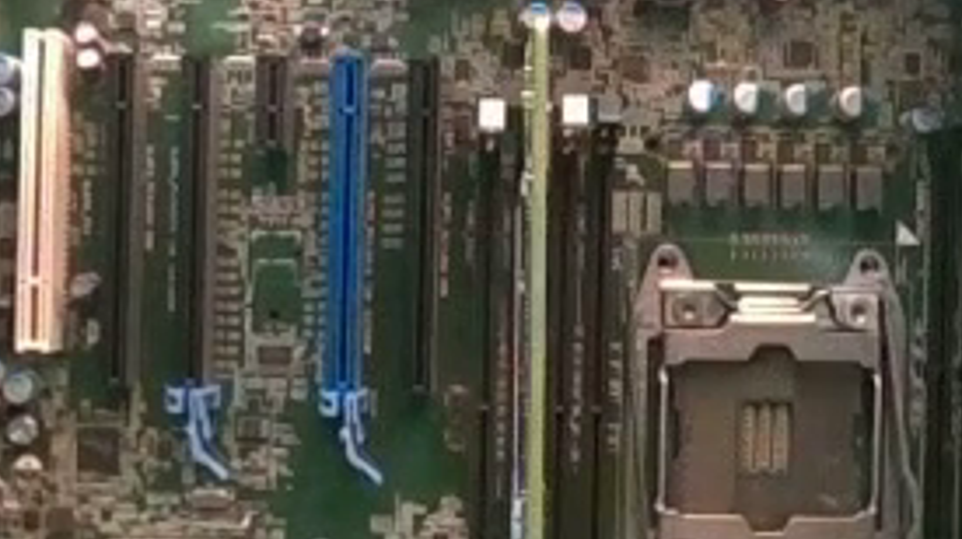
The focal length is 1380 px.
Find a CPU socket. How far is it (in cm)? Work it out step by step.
Location: (760, 421)
Edges: (634, 431), (897, 436)
Size in the image = sqrt((897 - 634)**2 + (436 - 431)**2) = 263 px
Actual size ~ 7.3 cm
Depth = focal length * actual size / size in the image = 1380 * 7.3 / 263 = 38.3 cm
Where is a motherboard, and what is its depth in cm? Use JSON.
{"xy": [690, 306], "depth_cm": 37.6}
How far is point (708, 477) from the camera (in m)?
0.379
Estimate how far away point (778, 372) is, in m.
0.379
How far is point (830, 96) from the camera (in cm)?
38.2
